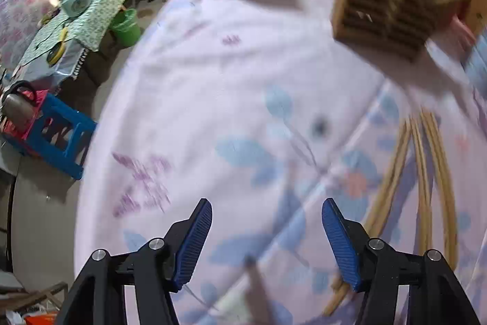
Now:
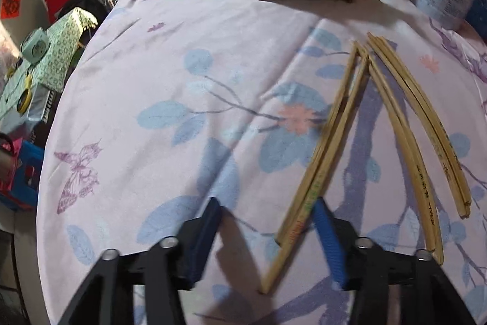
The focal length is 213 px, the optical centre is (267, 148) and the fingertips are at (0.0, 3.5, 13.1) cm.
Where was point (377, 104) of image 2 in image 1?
[413, 179]
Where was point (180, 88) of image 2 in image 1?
[260, 128]
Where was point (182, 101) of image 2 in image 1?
[263, 143]
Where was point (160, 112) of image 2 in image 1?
[241, 148]
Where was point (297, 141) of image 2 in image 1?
[352, 204]
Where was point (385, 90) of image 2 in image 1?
[422, 168]
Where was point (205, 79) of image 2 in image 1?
[285, 127]
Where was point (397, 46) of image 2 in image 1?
[441, 121]
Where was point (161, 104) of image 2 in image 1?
[242, 140]
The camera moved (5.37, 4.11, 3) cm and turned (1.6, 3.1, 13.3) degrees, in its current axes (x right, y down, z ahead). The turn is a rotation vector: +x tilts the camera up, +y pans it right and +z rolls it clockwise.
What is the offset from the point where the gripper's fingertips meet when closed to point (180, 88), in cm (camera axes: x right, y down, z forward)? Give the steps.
In image 1: (260, 128)
Lens distortion: too large to triangulate
Estimated depth ≈ 16.5 cm
Right of the camera ≈ -7.4 cm
Down from the camera ≈ -5.1 cm
From the fingertips = (right, down, depth) - fingertips = (-7.4, -5.1, 16.5) - (0.0, 3.5, 13.1) = (-7.4, -8.6, 3.4) cm
Would closing now pinch that exact spot? no
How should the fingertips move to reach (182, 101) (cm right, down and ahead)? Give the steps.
In image 1: (263, 143)
Lens distortion: too large to triangulate
Estimated depth ≈ 15.9 cm
Right of the camera ≈ -6.9 cm
Down from the camera ≈ -3.8 cm
From the fingertips = (right, down, depth) - fingertips = (-6.9, -3.8, 15.9) - (0.0, 3.5, 13.1) = (-6.9, -7.3, 2.8) cm
Would closing now pinch that exact spot? no
